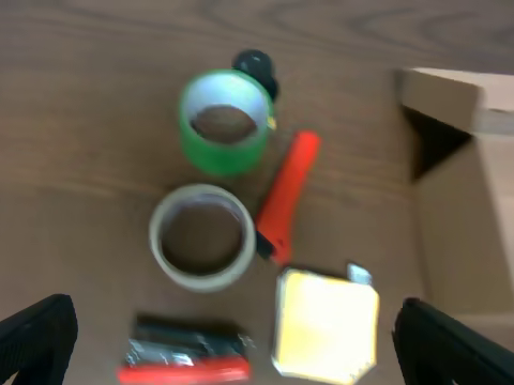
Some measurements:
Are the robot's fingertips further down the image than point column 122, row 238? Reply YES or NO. YES.
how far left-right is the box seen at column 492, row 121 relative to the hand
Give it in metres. 0.218 metres right, more or less.
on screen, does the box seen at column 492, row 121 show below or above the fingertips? The box seen at column 492, row 121 appears above the fingertips in the 2D image.
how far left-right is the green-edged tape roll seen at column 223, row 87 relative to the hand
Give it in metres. 0.010 metres left, more or less.
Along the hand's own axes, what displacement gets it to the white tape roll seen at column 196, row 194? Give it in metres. Move 0.034 metres left, 0.073 metres down and 0.221 metres forward.
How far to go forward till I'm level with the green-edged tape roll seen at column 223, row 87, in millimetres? 283 millimetres from the fingertips.
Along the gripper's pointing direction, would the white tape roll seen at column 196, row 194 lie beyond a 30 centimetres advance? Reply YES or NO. NO
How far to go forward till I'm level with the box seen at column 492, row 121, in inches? The box seen at column 492, row 121: 8.5 inches.
